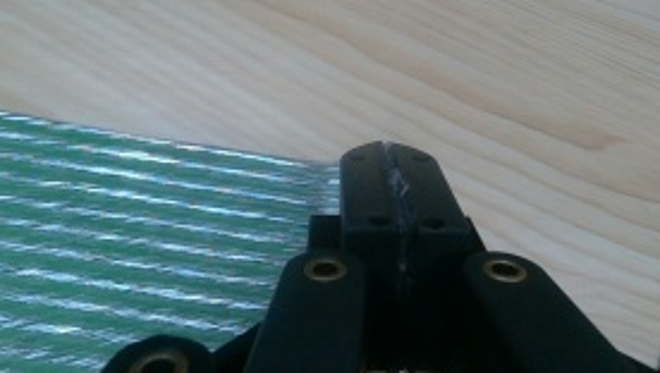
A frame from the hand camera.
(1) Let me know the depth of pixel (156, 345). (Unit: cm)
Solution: 6.2 cm
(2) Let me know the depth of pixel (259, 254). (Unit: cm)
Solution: 15.0 cm
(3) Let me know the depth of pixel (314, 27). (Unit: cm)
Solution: 20.3 cm
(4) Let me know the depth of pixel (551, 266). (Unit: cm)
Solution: 16.6 cm
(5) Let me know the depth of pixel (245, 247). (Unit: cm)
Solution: 15.0 cm
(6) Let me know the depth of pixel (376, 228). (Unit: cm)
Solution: 8.0 cm
